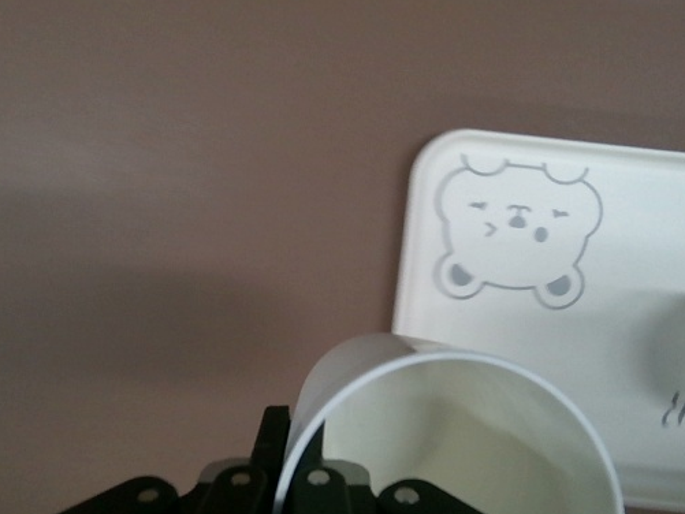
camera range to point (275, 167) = 32.7cm.
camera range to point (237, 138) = 32.6cm.
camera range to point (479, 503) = 18.4cm.
